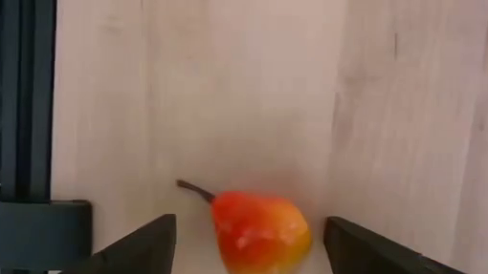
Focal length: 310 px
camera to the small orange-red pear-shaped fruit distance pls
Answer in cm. 8.5 cm
